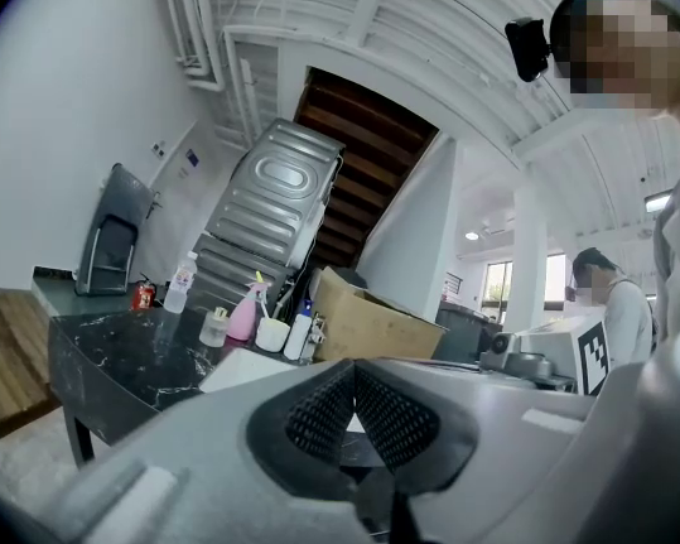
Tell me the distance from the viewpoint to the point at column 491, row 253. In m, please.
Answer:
Approx. 2.494 metres
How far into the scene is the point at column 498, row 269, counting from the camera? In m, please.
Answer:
Approx. 2.737 metres
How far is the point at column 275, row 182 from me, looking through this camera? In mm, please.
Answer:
Approx. 968 millimetres
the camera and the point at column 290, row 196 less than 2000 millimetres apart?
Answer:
Yes
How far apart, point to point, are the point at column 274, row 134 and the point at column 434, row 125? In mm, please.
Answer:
Approx. 1292 millimetres
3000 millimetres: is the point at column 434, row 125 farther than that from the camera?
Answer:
No
